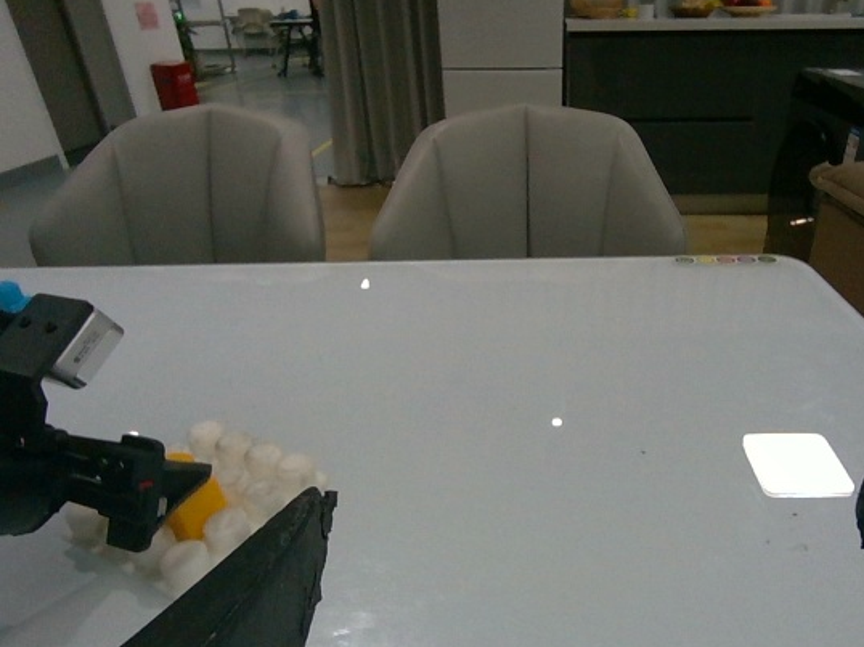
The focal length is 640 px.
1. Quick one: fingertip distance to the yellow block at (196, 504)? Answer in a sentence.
The yellow block at (196, 504) lies roughly 0.389 meters from the fingertips.
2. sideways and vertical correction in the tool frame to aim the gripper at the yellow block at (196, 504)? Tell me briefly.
Go 0.216 meters left and 0.225 meters down.
